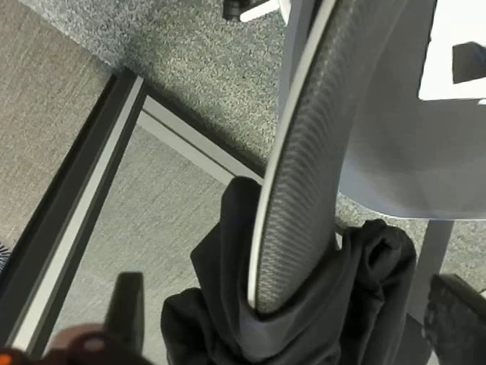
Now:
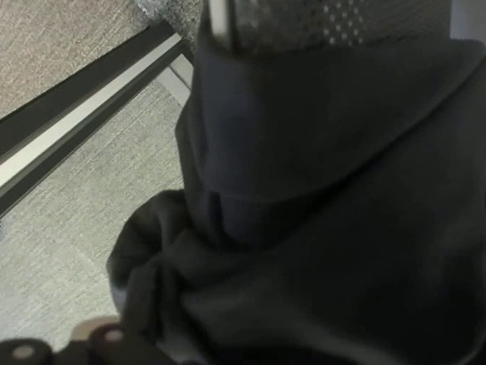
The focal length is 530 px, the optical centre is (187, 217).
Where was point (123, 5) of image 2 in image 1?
[87, 60]
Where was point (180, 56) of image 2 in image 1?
[148, 98]
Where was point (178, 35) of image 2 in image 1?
[140, 77]
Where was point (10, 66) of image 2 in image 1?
out of view
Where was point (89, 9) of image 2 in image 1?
[57, 68]
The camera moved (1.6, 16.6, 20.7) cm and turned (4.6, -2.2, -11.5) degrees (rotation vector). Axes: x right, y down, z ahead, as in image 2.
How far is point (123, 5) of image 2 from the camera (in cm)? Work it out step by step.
In image 1: (87, 60)
Lens distortion: small
Corrected for the turn = (87, 60) rotated by (-4.6, 2.2, 11.5) degrees = (138, 92)
Shift in y = 92 - 5 = 87 px
Pixels from centre = 92 - 217 = -125 px
Depth = (focal length · move down - pixels from centre · move ahead) / shift = (530 · 16.6 - (-125) · 20.7) / 87 = (8798 - (-2587.5)) / 87 = 11385.5 / 87 = 130.9 cm
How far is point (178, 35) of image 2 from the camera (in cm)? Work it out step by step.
In image 1: (140, 77)
Lens distortion: small
Corrected for the turn = (140, 77) rotated by (-4.6, 2.2, 11.5) degrees = (185, 117)
Shift in y = 117 - 35 = 82 px
Pixels from centre = 117 - 217 = -100 px
Depth = (focal length · move down - pixels from centre · move ahead) / shift = (530 · 16.6 - (-100) · 20.7) / 82 = (8798 - (-2070)) / 82 = 10868 / 82 = 132.5 cm
